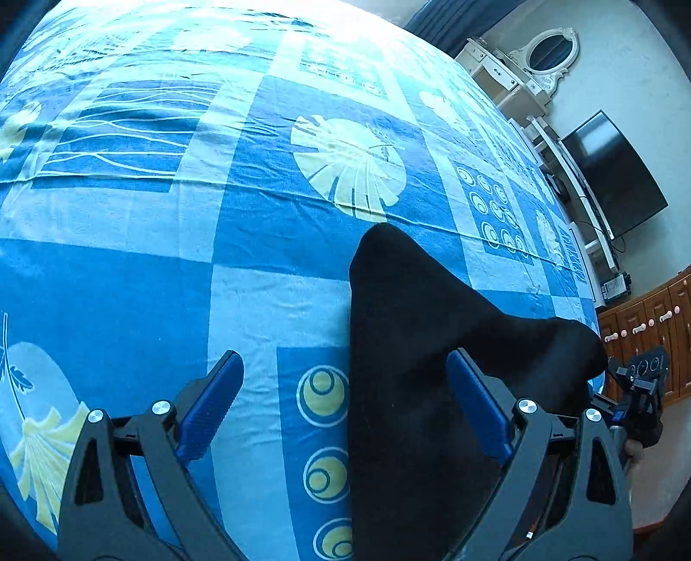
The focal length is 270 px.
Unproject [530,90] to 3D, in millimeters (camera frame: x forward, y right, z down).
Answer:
(1347, 1509, -1535)

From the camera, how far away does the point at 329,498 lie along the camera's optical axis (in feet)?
0.375

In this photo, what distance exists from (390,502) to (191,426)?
116 mm

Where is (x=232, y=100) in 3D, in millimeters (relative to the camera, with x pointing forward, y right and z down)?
(191, -106, -166)

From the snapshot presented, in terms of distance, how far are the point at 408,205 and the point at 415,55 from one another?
30.12 inches

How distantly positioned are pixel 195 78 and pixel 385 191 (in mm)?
236

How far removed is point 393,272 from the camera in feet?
0.535

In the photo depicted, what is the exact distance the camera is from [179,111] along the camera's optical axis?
16.1 centimetres

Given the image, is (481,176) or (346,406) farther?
(481,176)

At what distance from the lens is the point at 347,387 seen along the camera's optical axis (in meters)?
0.149

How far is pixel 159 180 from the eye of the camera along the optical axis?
13.6cm

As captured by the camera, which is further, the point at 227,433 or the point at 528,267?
the point at 528,267

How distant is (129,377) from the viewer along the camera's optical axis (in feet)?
0.306

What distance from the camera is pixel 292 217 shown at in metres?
0.172

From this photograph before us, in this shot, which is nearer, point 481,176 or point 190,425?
point 190,425

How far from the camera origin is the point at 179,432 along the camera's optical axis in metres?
0.058

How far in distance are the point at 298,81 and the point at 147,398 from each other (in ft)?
1.097

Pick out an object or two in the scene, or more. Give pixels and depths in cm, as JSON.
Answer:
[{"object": "bed", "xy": [258, 258], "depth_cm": 15.1}, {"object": "black pants", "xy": [414, 327], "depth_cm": 15.2}]
